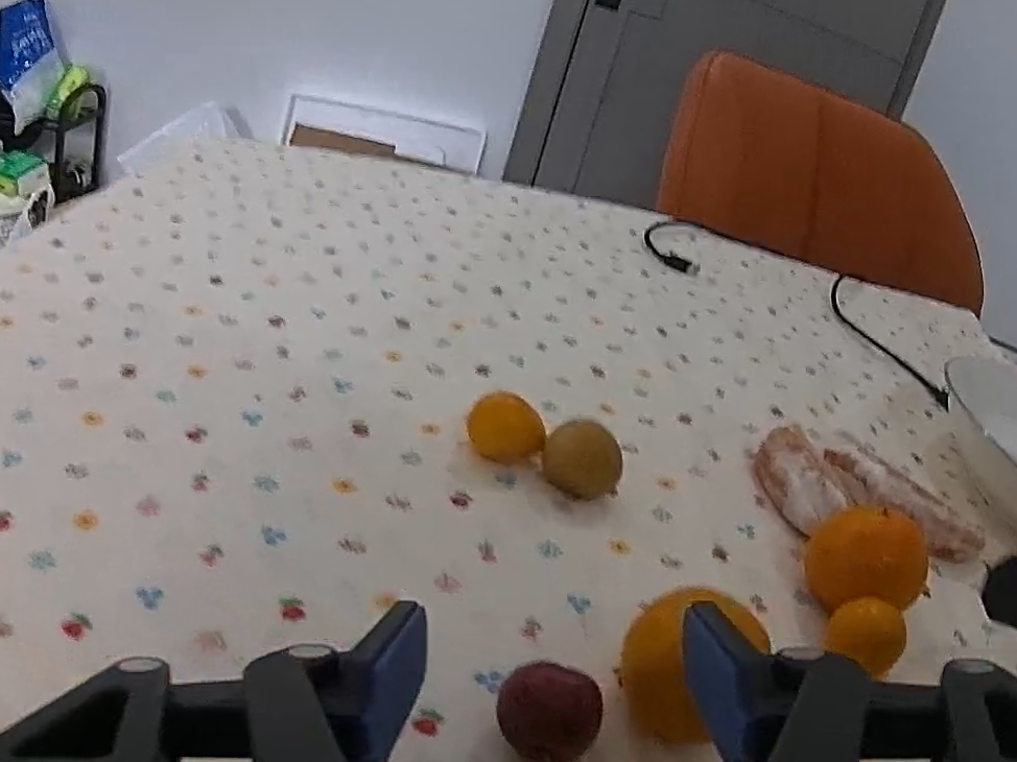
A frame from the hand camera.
[INFO] the yellow-green fruit at pixel 581,455 real width: 3cm
[INFO] depth to the dotted cloth: 24cm
[INFO] the orange fruit at pixel 866,549/the dark red fruit at pixel 546,705 farther from lens: the orange fruit
